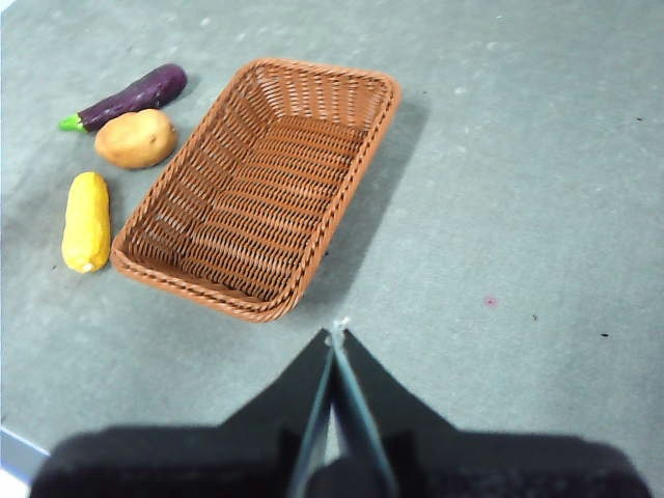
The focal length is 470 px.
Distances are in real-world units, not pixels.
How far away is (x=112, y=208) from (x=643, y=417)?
1.804 feet

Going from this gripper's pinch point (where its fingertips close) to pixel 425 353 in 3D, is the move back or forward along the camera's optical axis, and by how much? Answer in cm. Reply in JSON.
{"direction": "forward", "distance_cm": 25.6}

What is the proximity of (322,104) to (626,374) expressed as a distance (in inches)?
15.43

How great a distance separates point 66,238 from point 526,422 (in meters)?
0.462

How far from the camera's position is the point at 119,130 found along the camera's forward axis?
1.755 feet

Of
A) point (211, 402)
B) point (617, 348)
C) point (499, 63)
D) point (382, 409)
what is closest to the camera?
point (382, 409)

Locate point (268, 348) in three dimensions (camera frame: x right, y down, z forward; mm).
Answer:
(-65, 90, 420)

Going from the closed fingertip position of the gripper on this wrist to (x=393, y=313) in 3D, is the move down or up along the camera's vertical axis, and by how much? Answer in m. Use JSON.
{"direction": "down", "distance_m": 0.033}

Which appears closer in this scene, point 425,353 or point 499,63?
point 425,353

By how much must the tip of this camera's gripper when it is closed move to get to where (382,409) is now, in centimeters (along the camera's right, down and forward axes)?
(0.8, 0.4, -4.9)

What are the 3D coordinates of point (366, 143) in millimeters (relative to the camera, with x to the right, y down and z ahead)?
(25, -97, 437)

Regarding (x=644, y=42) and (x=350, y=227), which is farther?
(x=644, y=42)

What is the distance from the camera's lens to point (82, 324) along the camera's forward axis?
0.467 metres

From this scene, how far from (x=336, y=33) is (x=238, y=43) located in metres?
0.143

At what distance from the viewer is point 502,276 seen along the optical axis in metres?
0.413

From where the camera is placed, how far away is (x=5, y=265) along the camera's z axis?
525 millimetres

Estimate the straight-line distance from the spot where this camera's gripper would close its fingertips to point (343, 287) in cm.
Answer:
30.2

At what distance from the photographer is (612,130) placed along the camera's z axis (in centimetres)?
47.3

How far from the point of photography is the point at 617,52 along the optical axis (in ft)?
1.729

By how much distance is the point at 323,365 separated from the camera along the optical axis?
10.2 cm

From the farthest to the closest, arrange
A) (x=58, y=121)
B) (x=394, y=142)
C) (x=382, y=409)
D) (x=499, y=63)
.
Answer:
(x=58, y=121)
(x=499, y=63)
(x=394, y=142)
(x=382, y=409)

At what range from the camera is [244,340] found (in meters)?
0.428

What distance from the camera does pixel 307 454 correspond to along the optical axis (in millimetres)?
82

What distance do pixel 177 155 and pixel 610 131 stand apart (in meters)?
0.439

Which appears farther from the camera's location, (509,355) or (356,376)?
(509,355)

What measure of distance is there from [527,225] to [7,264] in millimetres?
554

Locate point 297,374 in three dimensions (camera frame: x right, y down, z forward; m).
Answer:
(-0.009, 0.027, 0.098)
